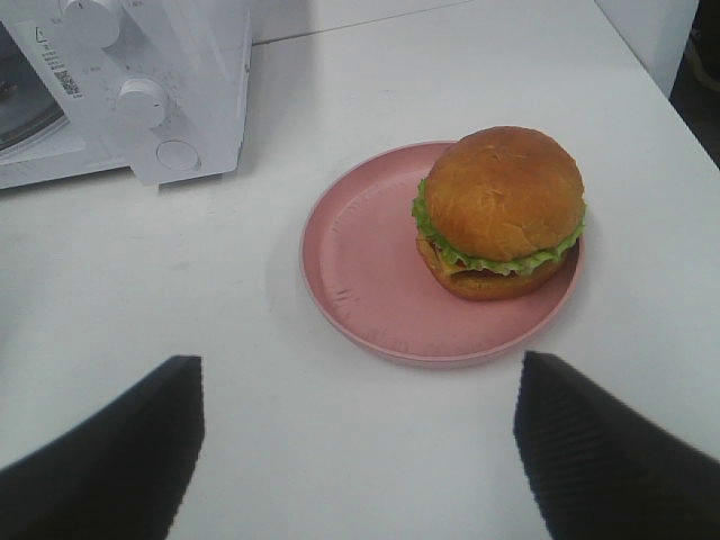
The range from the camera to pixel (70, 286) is 482 millimeters.
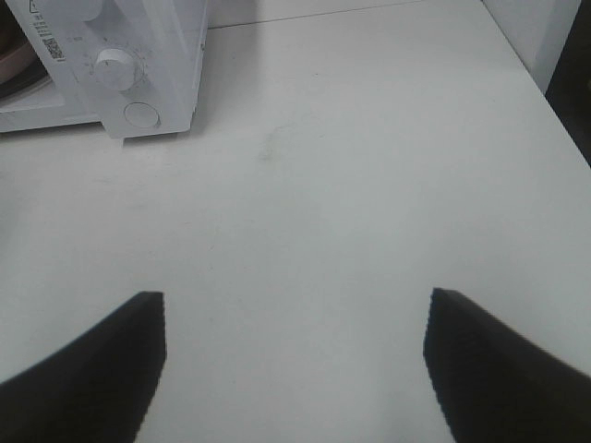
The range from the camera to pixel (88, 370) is 80 millimeters.
